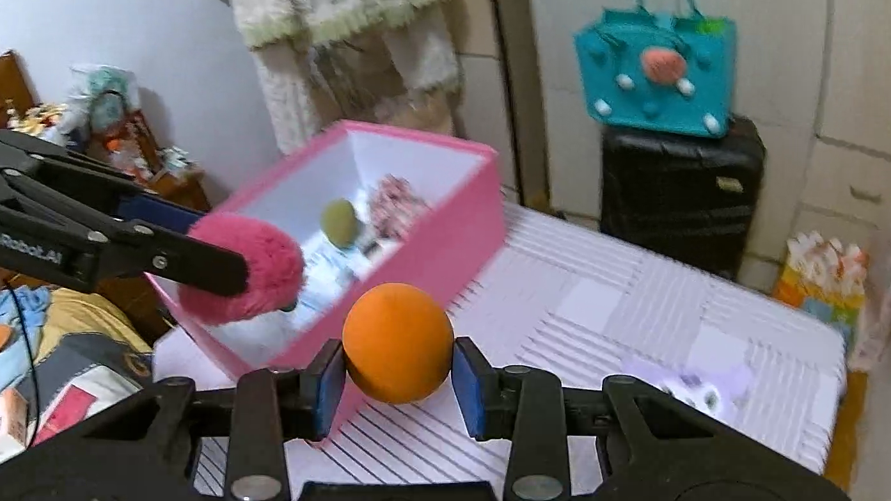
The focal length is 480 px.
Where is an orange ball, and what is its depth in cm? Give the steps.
Location: (398, 342)
Edges: (393, 404), (401, 283)
Size in the image = √((401 - 393)² + (404 - 283)²) = 121 px
Real size ≈ 3.8 cm
Distance = focal length · real size / size in the image = 480 · 3.8 / 121 = 15.1 cm
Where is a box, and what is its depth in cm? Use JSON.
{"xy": [435, 234], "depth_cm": 37.0}
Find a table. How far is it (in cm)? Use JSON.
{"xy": [627, 311], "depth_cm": 37.0}
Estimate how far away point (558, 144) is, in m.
1.154
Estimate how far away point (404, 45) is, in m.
1.236
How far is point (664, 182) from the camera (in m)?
0.802
